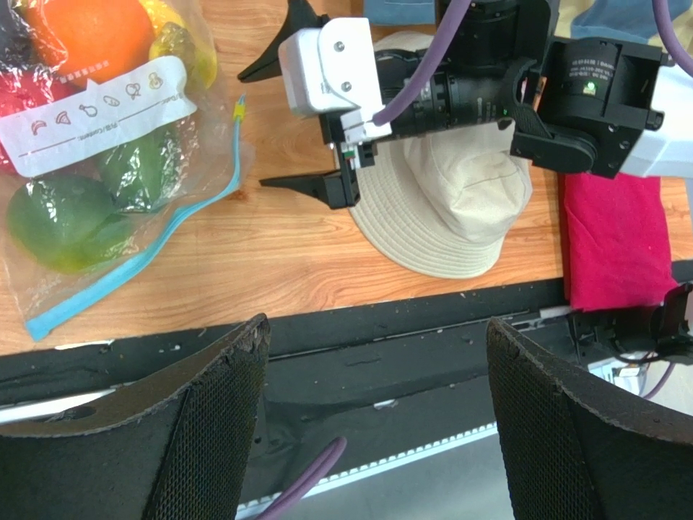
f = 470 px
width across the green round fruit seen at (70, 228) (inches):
2.5
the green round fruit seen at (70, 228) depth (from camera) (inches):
11.9
